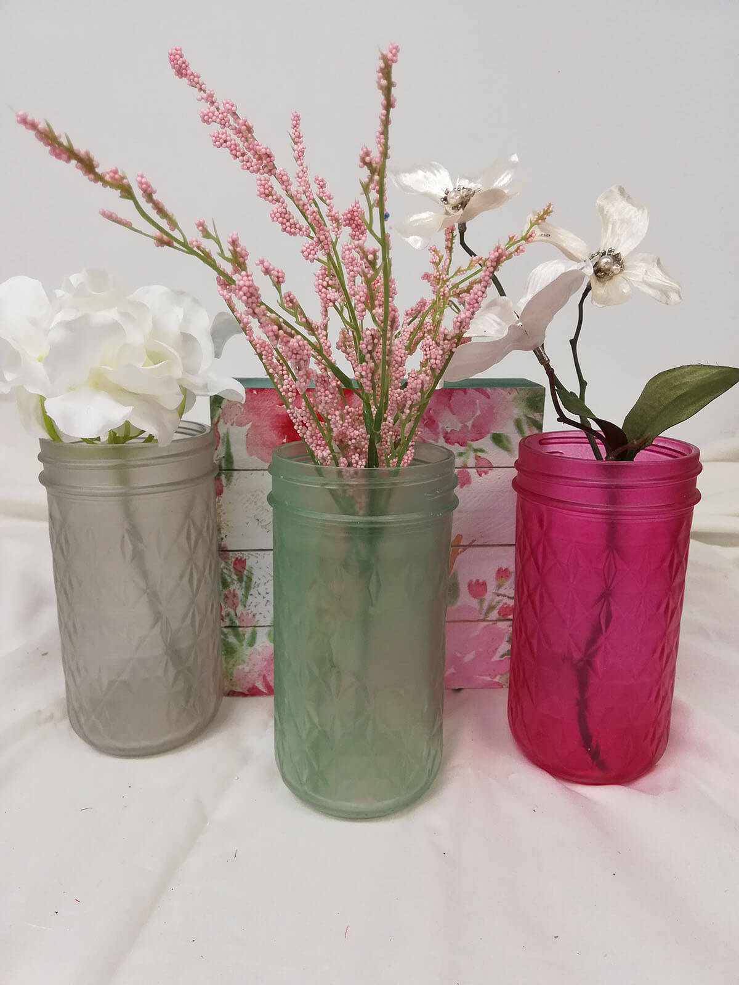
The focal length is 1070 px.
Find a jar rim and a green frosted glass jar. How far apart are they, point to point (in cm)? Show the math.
Jar rim: pixel (606, 472), depth ~ 39.9 cm
Green frosted glass jar: pixel (361, 628), depth ~ 39.4 cm
Offset across the image ~ 10.8 cm
Depth offset = 39.9 - 39.4 = 0.5 cm
Total distance = sqrt(offset across the image**2 + depth offset**2) = sqrt(10.8**2 + 0.5**2) = 10.8 cm
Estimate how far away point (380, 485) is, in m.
0.382
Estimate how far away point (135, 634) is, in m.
0.439
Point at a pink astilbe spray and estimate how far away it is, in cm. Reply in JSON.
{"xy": [337, 285], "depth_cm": 38.5}
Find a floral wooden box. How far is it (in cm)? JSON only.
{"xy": [474, 524], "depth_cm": 48.4}
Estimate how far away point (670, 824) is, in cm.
40.5
